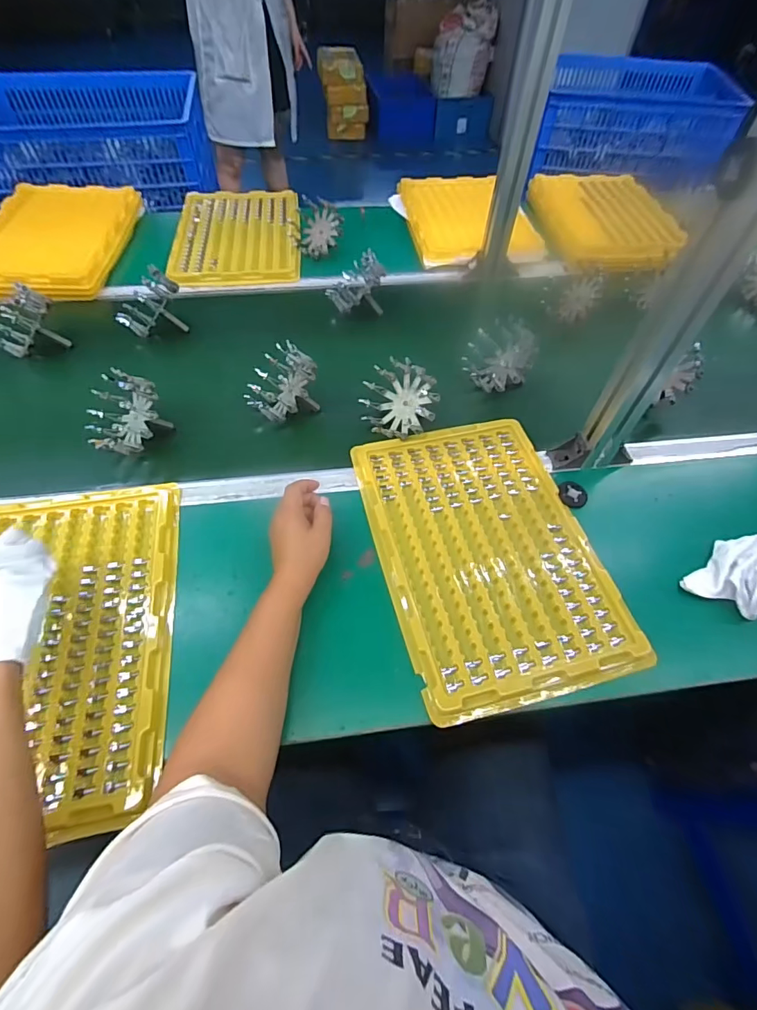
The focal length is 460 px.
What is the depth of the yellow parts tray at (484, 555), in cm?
57.7
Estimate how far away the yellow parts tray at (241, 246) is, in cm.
99.7
